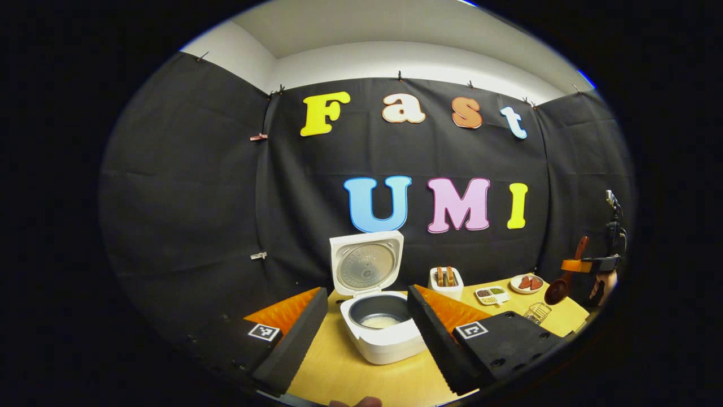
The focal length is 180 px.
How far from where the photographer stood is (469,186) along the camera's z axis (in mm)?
799

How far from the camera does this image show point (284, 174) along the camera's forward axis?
0.878m

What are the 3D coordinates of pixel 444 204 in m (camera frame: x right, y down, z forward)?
(0.401, -0.014, 0.827)

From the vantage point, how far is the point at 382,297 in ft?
1.779

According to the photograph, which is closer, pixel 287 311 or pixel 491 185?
pixel 287 311

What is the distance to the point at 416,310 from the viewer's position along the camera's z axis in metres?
0.112

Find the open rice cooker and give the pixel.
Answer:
(378, 328)

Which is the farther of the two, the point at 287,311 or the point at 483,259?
the point at 483,259

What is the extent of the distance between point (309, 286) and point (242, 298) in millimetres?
404

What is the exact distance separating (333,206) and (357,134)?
1.447ft

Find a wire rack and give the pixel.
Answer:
(536, 312)

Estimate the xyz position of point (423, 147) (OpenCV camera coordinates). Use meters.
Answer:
(0.300, -0.342, 0.826)

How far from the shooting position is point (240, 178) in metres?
0.752

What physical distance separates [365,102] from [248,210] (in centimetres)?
90.7

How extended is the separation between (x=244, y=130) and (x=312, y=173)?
0.488 meters

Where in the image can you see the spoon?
(557, 291)

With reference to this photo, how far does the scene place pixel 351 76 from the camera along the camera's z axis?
33.75 inches

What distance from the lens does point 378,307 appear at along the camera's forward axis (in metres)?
0.541

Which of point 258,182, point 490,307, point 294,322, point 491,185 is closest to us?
point 294,322

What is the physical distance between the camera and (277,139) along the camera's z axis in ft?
2.908
